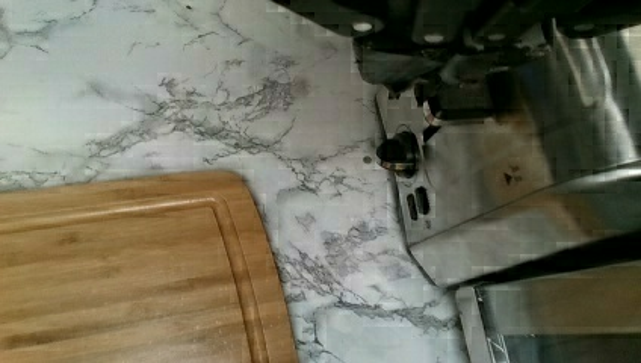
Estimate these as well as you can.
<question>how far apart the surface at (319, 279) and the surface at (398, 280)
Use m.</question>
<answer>0.054 meters</answer>
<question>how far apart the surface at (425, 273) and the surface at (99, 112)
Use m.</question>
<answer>0.247 meters</answer>
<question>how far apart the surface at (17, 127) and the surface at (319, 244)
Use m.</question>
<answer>0.210 meters</answer>
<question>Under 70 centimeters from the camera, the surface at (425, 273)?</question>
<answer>yes</answer>
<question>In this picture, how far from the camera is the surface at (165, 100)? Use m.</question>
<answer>0.326 meters</answer>
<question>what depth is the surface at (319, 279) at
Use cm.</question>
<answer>30.7 centimeters</answer>
